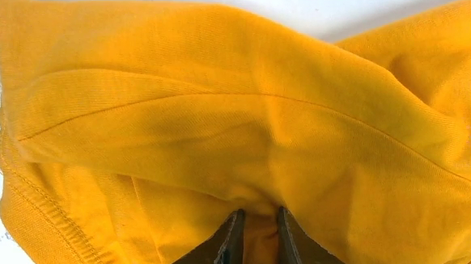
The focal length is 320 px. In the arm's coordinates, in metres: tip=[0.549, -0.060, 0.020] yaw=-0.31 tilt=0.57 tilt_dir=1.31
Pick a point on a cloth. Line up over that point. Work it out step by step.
Cloth: at (157, 118)
Going straight down, the gripper lands at: (259, 215)
Offset right in the image ≈ -0.036 m
Offset up in the image ≈ 0.049 m
Image right, in the arm's axes = (cos(yaw), sin(yaw)) = (cos(-0.31), sin(-0.31)) = (0.952, -0.305)
Image up, in the arm's axes = (-sin(yaw), cos(yaw)) = (0.305, 0.952)
Move = offset right × image right + offset up × image up = -0.036 × (0.952, -0.305) + 0.049 × (0.305, 0.952) = (-0.019, 0.058) m
Target = tip + move = (0.549, -0.060) + (-0.019, 0.058) = (0.530, -0.002) m
Length of the move = √((-0.019)² + 0.058²) = 0.061 m
Lined up before moving (within 0.02 m)? 0.061 ≥ 0.02, so no
